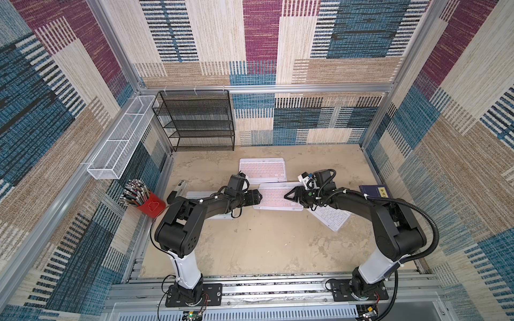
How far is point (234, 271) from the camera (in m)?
0.804
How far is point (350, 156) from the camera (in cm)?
120.2
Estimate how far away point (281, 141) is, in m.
1.254
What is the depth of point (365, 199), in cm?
58.2
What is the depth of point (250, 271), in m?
0.809
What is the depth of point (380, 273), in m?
0.580
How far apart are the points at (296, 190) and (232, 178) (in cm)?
27.3
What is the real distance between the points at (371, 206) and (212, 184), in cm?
75.6
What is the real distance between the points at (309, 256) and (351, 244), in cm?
19.5
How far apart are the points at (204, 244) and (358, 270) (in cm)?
59.8
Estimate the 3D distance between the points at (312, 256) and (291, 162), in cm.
50.8
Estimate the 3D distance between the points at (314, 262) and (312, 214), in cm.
20.7
